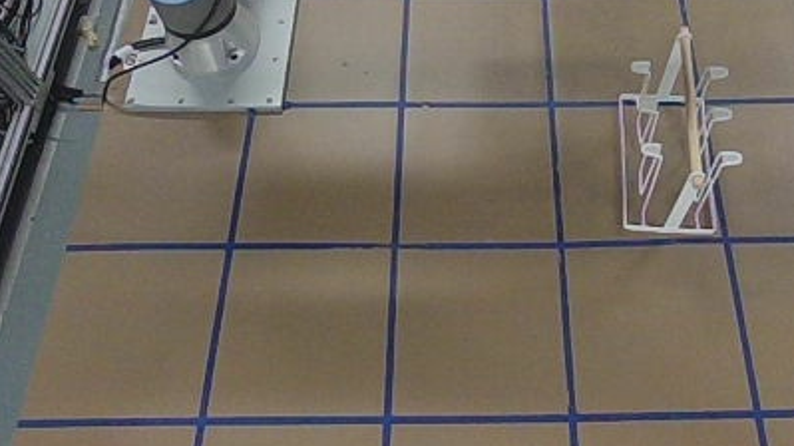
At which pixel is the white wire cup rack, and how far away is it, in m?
(669, 168), 1.118 m
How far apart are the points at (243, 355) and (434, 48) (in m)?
0.56
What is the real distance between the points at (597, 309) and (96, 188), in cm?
76.6
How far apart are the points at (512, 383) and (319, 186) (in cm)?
40.4
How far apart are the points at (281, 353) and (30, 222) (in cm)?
134.1
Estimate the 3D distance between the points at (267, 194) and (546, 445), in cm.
53.5
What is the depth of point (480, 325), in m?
1.00
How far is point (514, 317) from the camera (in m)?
1.01
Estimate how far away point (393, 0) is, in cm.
128.4
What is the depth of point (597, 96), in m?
1.18
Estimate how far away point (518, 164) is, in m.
1.12
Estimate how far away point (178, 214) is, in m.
1.09
